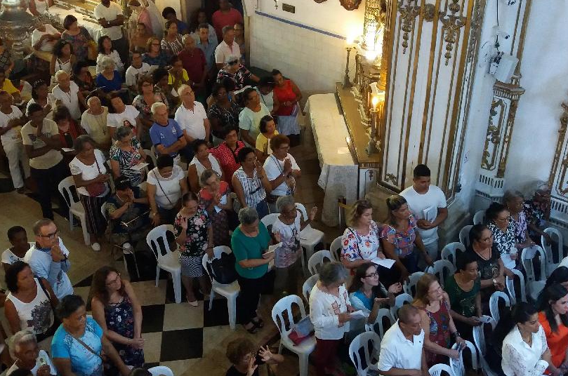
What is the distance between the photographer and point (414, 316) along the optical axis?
4154 millimetres

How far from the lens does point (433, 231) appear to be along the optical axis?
19.6 ft

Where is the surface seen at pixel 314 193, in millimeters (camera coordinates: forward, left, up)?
(7709, -354, -69)

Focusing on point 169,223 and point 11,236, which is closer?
point 11,236

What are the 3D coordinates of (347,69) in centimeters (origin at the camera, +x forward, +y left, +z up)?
(826, -81, 151)

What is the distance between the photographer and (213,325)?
5.80 meters

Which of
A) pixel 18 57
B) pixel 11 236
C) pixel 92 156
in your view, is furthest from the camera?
pixel 18 57

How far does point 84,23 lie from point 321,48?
4544 mm

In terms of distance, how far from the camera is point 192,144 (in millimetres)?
6796

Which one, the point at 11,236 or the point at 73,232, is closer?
the point at 11,236

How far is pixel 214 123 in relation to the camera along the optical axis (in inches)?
302

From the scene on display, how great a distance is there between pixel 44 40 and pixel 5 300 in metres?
5.48

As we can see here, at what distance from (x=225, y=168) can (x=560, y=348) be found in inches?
131

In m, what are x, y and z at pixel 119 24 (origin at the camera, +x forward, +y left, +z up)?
(10.17, 2.58, 2.58)

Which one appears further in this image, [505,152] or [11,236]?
[505,152]

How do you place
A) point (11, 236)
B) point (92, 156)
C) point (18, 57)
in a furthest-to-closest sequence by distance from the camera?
point (18, 57), point (92, 156), point (11, 236)

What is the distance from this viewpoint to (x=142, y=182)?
653 cm

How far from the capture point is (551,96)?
586 centimetres

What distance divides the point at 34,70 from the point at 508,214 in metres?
6.85

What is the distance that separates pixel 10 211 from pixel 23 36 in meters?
1.98

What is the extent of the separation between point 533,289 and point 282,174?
2.43 meters

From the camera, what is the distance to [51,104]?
7219mm

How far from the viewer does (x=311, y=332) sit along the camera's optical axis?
16.6ft
